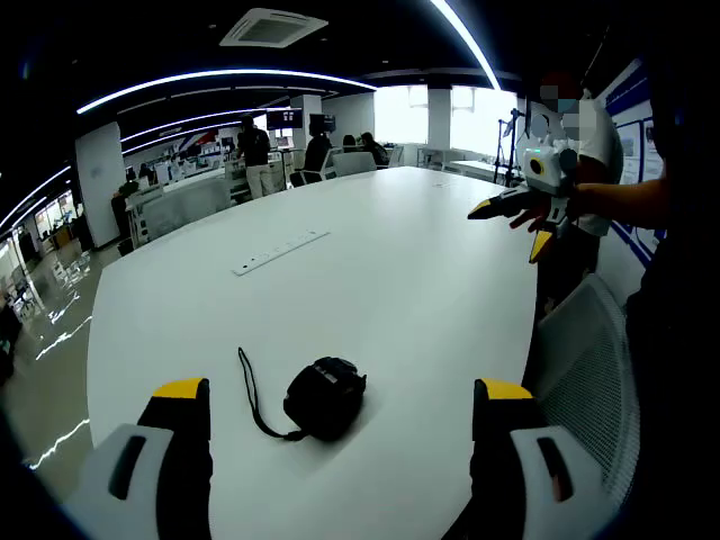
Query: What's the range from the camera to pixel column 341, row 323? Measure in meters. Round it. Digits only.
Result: 0.38
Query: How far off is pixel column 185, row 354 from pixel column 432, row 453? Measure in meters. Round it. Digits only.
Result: 0.39
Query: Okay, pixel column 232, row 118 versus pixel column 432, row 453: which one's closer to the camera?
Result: pixel column 432, row 453
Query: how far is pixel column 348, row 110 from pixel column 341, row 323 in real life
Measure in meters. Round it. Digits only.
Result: 7.40
